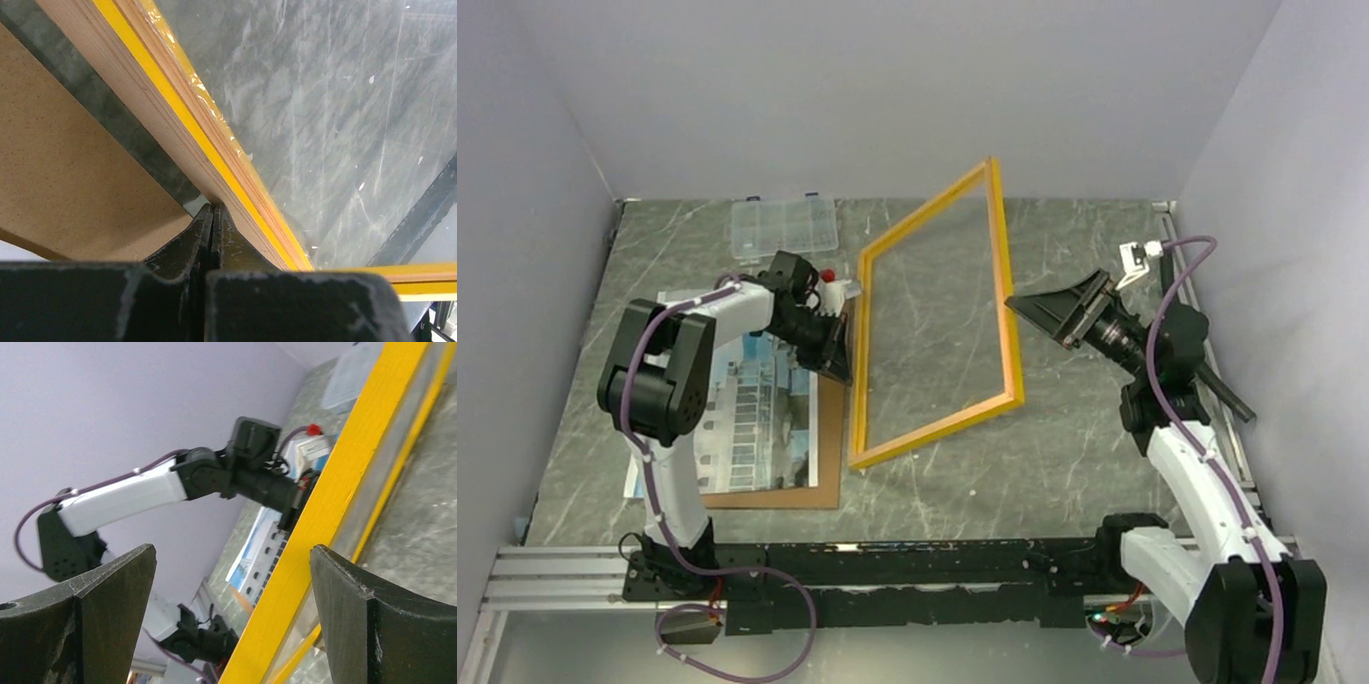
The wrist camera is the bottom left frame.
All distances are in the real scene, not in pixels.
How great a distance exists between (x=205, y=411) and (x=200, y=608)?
0.552 m

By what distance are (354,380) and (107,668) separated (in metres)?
0.639

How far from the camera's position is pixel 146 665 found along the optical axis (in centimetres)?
91.2

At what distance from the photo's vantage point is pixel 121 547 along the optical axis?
85.0cm

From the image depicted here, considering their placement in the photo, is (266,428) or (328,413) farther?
(328,413)

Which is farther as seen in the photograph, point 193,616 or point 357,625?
point 193,616

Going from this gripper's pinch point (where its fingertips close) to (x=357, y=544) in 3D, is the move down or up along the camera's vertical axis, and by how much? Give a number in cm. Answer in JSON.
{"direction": "down", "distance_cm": 2.6}

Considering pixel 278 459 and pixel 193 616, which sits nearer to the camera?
pixel 278 459

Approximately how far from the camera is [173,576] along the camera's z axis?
3.017 feet

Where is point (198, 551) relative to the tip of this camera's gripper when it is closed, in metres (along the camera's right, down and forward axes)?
(-0.088, 0.096, 0.771)

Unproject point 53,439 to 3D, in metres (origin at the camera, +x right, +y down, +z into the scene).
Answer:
(-0.424, -0.180, 0.770)

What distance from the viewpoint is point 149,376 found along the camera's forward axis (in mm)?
798

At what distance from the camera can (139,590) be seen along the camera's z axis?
0.129 metres

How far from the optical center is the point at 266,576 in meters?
0.643

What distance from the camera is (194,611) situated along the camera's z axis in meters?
0.909

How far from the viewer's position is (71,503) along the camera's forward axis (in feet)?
1.502

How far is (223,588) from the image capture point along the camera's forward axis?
2.674 ft

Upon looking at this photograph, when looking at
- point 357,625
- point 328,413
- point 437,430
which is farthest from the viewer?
point 328,413

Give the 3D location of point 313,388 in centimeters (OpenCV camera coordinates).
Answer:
(23.1, -34.1, 82.7)

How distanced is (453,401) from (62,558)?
1.987ft

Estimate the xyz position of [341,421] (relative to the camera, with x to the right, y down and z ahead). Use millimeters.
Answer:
(237, -191, 637)

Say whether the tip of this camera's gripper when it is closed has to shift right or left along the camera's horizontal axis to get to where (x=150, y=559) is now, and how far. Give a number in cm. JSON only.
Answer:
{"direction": "left", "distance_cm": 3.8}

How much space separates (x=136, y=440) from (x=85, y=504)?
1.307ft

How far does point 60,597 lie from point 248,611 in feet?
1.980

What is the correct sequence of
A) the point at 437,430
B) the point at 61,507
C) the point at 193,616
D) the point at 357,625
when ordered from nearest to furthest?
the point at 357,625 < the point at 437,430 < the point at 61,507 < the point at 193,616

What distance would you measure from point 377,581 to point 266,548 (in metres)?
0.600

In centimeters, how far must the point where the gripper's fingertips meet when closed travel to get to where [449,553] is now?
30.7
